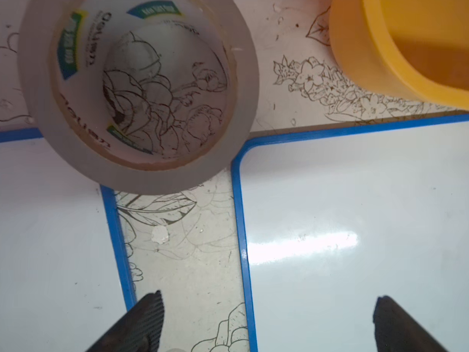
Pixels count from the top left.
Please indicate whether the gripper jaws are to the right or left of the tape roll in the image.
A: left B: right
B: right
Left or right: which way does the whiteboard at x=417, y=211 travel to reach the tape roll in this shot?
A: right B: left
B: left
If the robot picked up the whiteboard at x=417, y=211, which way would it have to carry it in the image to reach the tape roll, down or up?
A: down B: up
B: up
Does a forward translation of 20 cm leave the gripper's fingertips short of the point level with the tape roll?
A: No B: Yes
A: No
